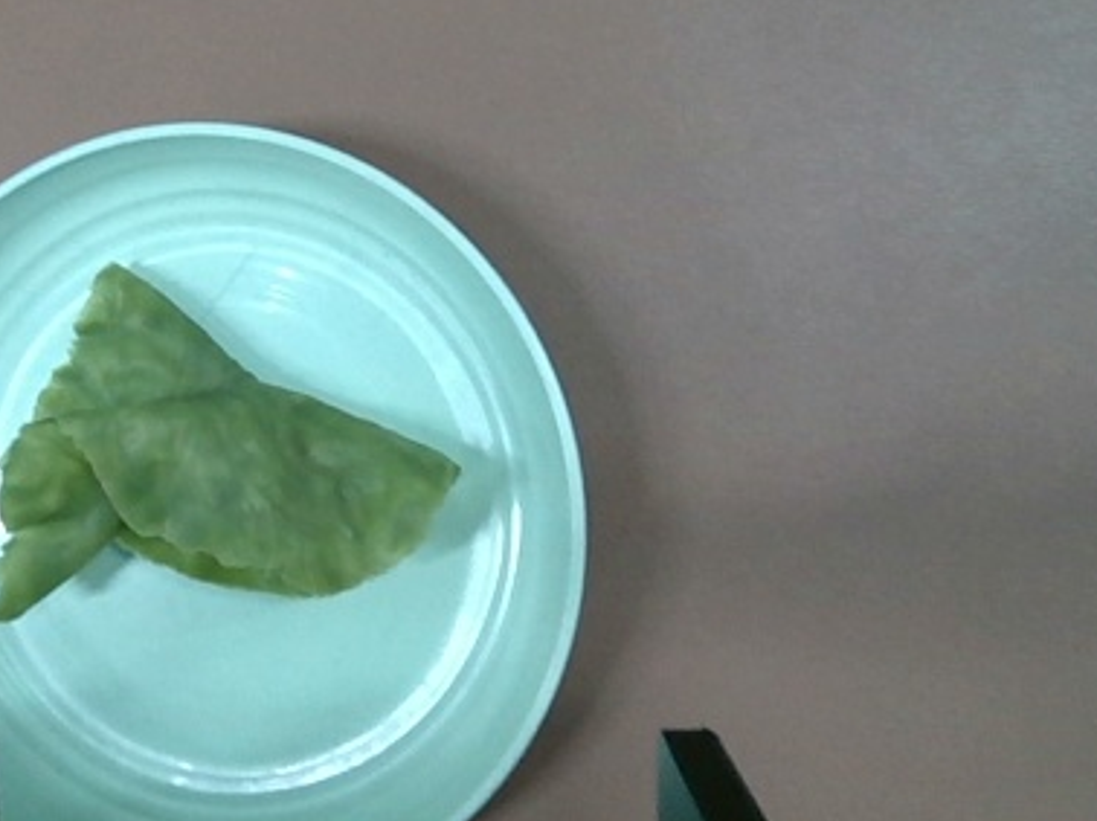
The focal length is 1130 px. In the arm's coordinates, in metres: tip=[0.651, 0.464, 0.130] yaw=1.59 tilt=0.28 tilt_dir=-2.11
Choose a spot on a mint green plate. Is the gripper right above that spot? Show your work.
Mint green plate: pixel (428, 776)
Going straight down, the gripper lands at: (468, 594)
Error right in the image ~ -0.009 m
Error up in the image ~ -0.044 m
Image right, in the arm's axes = (cos(yaw), sin(yaw)) = (cos(1.59), sin(1.59)) = (-0.019, 1.000)
Image up, in the arm's axes = (-sin(yaw), cos(yaw)) = (-1.000, -0.019)
Move = error right * image right + error up * image up = -0.009 * (-0.019, 1.000) + (-0.044) * (-1.000, -0.019) = (0.044, -0.008) m
Target = tip + move = (0.651, 0.464) + (0.044, -0.008) = (0.695, 0.456) m
Distance to move = sqrt(0.044**2 + (-0.008)**2) = 0.045 m
Lined up (within 0.02 m)? 0.045 >= 0.02, so no
